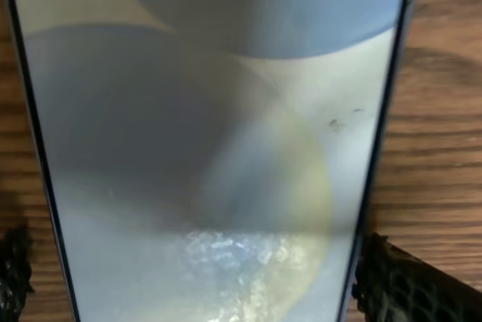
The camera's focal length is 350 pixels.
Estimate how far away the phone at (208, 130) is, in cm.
7.6
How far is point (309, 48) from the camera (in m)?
0.069
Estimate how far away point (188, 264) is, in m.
0.090
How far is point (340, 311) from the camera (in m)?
0.097
